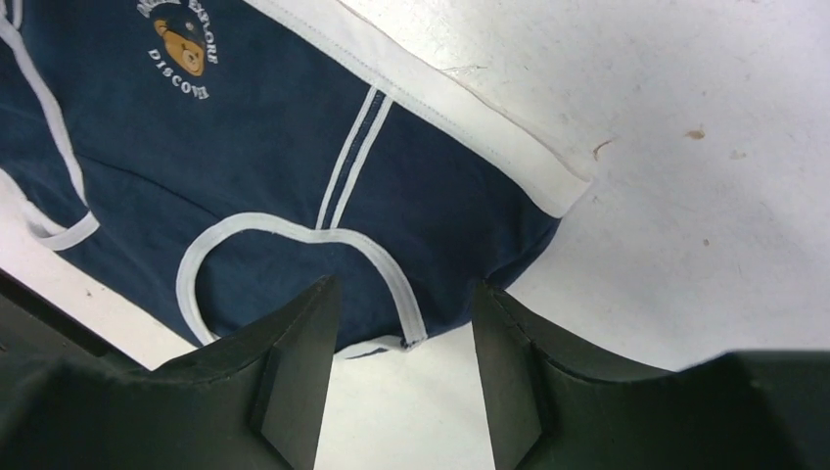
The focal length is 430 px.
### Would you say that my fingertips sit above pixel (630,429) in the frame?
Yes.

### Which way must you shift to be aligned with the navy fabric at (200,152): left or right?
Easy: left.

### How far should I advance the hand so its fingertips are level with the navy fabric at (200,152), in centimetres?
About 6.6 centimetres, forward only.

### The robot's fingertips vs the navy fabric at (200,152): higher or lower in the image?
In the image, the robot's fingertips appear lower than the navy fabric at (200,152).

